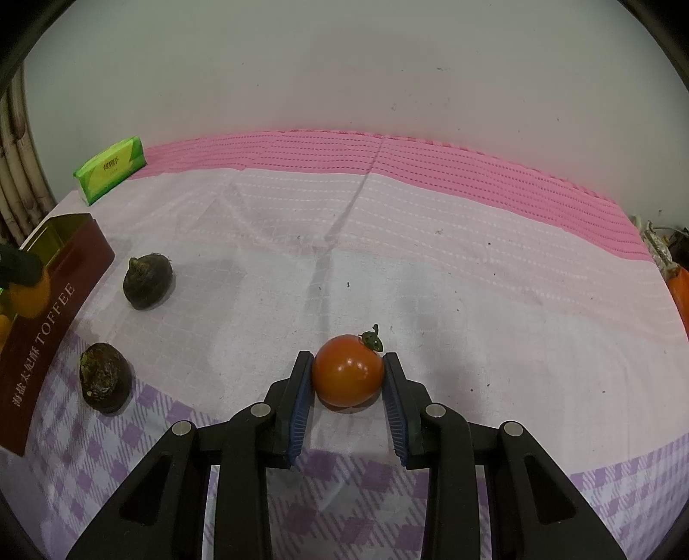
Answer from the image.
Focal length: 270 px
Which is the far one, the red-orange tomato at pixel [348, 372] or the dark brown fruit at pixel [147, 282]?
the dark brown fruit

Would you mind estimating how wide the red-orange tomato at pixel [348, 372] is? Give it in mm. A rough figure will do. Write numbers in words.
thirty millimetres

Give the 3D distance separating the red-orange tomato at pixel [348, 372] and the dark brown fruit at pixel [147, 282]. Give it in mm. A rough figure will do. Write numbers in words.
one hundred forty millimetres

